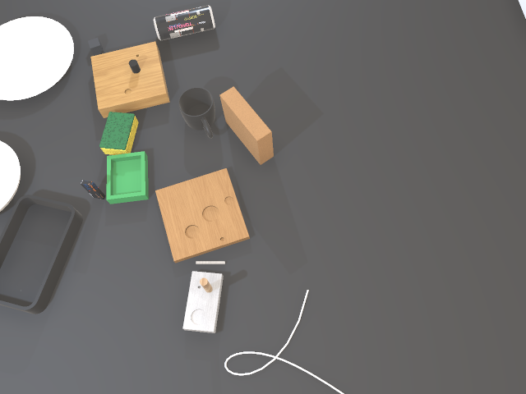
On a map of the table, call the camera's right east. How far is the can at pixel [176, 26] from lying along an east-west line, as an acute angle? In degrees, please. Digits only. 13
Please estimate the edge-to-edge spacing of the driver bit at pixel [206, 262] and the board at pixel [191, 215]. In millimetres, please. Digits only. 10
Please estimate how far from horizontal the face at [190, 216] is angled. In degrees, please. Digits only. 0
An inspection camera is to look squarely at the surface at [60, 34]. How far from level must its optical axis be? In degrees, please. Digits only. 67
